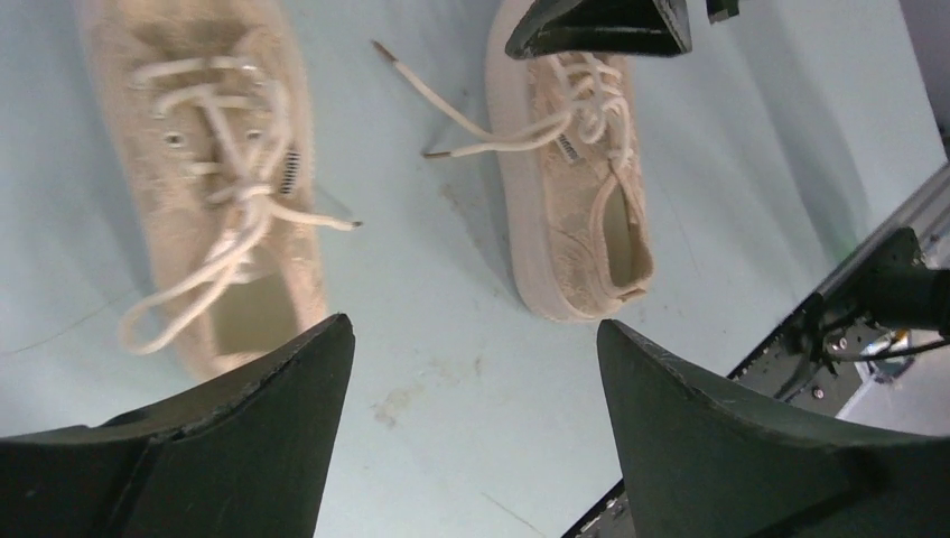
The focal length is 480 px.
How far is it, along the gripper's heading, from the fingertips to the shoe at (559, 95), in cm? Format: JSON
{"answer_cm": 20}
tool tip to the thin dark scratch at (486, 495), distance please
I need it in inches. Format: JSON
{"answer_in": 9}
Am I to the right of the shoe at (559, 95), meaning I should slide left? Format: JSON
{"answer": false}
